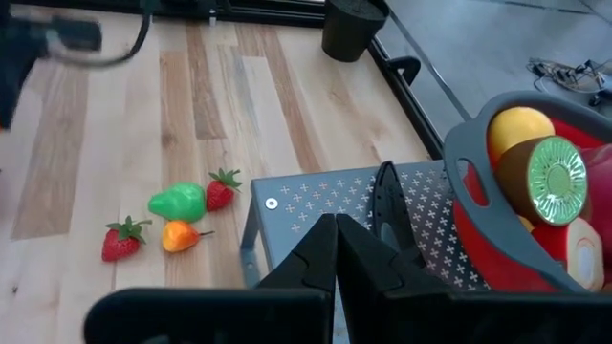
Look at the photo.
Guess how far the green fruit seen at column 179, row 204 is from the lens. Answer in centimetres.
About 33.7 cm
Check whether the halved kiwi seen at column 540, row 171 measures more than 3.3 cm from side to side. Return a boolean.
True
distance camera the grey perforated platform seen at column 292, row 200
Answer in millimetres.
About 237 mm
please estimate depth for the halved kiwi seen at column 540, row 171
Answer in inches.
About 6.7 in
